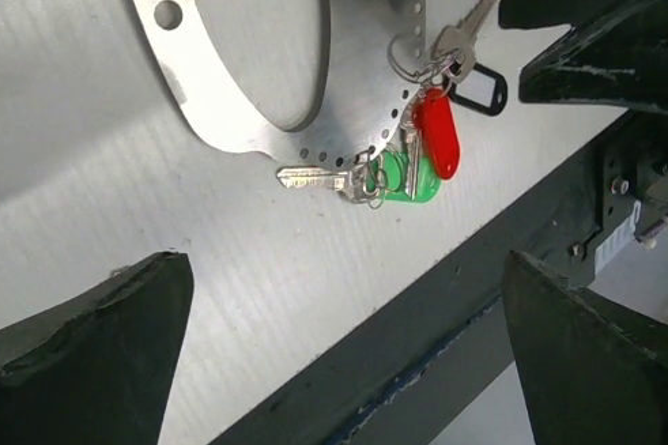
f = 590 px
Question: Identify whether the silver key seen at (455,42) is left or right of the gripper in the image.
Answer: Right!

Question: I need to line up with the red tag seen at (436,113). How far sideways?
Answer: Maybe 4.2 cm right.

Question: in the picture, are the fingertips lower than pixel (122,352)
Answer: No.

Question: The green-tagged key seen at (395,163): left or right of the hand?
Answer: Looks like right.

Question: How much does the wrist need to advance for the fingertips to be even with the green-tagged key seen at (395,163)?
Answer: About 10.7 cm.

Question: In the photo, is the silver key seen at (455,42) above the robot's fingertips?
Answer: Yes.

